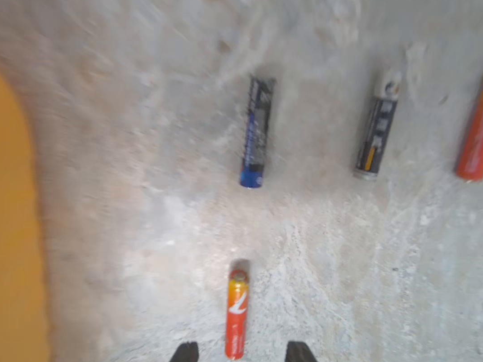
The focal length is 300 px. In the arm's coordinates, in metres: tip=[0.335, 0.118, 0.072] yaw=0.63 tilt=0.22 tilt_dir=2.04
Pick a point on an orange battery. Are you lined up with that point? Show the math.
Orange battery: at (236, 313)
Going straight down, the gripper lands at: (239, 259)
Offset right in the image ≈ -0.002 m
Offset up in the image ≈ -0.023 m
Image right, in the arm's axes = (cos(yaw), sin(yaw)) = (cos(0.63), sin(0.63)) = (0.808, 0.589)
Image up, in the arm's axes = (-sin(yaw), cos(yaw)) = (-0.589, 0.808)
Move = offset right × image right + offset up × image up = -0.002 × (0.808, 0.589) + (-0.023) × (-0.589, 0.808) = (0.012, -0.020) m
New position = tip + move = (0.335, 0.118) + (0.012, -0.020) = (0.347, 0.098) m
Distance to move = √(0.012² + (-0.020)²) = 0.023 m
Lined up (within 0.02 m)? 0.023 ≥ 0.02, so no
